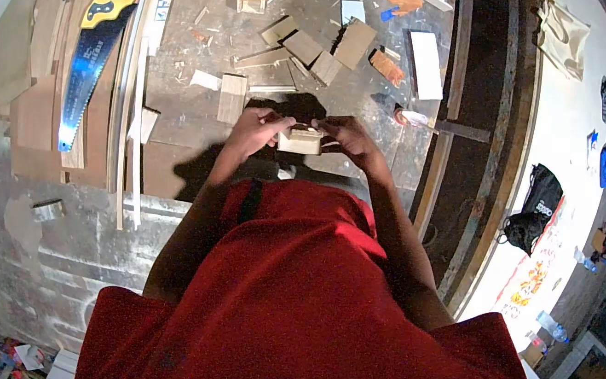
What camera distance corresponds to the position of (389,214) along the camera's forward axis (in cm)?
44.8

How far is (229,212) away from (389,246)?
0.839 ft

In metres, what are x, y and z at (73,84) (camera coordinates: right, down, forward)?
(-0.446, -0.210, 0.395)

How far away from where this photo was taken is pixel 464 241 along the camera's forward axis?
1.021 metres

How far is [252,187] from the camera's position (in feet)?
1.611

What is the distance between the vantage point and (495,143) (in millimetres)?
907

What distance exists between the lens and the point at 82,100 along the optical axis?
421 mm

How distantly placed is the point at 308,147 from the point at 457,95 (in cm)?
107.9

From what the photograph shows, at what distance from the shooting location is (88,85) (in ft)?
1.369

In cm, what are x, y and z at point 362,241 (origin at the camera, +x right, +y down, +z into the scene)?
(8.6, 7.5, 40.2)

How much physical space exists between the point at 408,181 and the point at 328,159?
21.6 cm

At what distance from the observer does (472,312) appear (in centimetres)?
93.1

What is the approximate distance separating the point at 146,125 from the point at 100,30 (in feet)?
0.766

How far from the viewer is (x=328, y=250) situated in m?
0.341

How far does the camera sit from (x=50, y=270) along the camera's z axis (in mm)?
1055

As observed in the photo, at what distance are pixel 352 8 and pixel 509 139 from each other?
750mm

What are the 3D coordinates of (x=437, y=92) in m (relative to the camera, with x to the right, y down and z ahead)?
(0.327, -0.232, 0.602)

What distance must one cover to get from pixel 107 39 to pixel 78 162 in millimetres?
260
